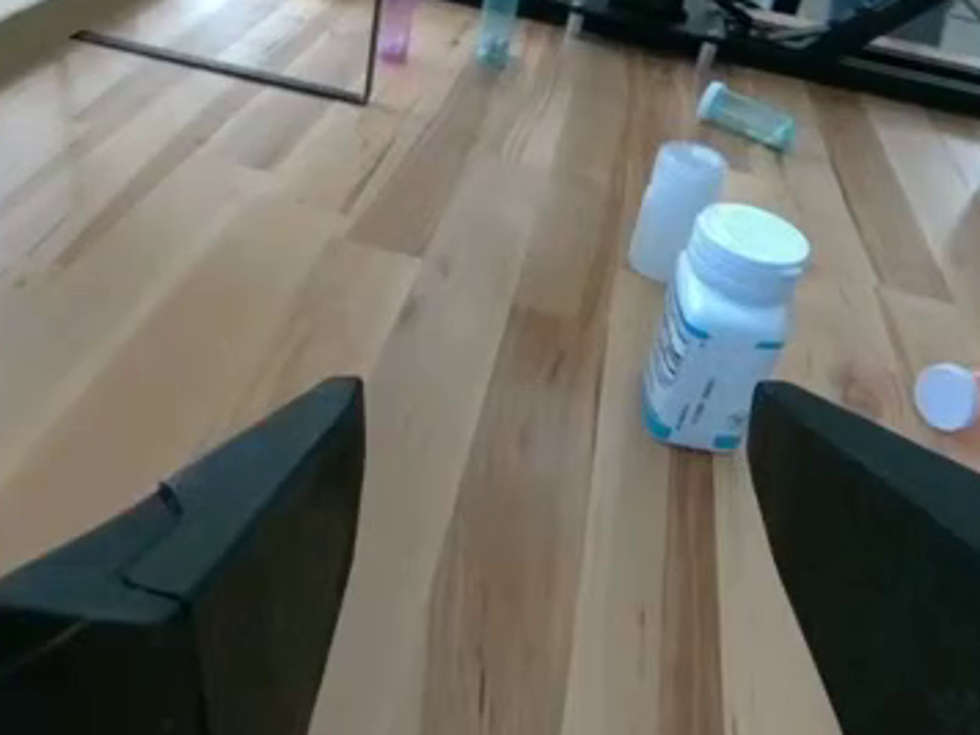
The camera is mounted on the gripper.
(1) check: width of the white jar @ (x=741, y=265) < 53 mm? True or false?
Solution: True.
(2) Need the white jar @ (x=741, y=265)'s length. Report lengths in millimetres. Just the number.
Solution: 89
(3) please estimate depth for the white jar @ (x=741, y=265)
Report lengths in millimetres. Just the number.
Solution: 293
